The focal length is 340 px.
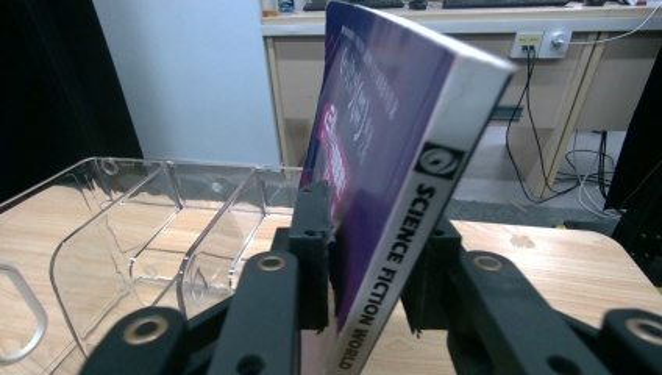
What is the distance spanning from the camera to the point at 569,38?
1178 millimetres

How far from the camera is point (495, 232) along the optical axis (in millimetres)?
405

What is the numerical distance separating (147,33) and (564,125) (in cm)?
177.9

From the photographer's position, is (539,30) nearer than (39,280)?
No

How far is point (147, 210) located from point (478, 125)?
1.058ft

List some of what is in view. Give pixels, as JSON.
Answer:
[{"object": "organizer", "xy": [156, 227]}, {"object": "book", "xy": [391, 141]}]

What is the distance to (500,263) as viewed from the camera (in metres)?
0.07

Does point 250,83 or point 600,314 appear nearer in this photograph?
point 600,314

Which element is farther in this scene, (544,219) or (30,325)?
(544,219)

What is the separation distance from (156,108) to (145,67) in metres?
0.19

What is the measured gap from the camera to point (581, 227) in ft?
4.67

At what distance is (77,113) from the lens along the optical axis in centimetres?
140.3

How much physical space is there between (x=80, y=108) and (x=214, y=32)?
652 millimetres

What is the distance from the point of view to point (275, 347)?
5.0 cm

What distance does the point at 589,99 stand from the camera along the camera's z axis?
4.330 ft

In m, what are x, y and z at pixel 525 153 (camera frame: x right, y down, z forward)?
(0.895, -0.152, 1.550)

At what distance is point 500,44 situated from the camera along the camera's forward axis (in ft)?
4.11

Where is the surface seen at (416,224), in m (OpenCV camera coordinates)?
(0.015, 0.006, 0.059)
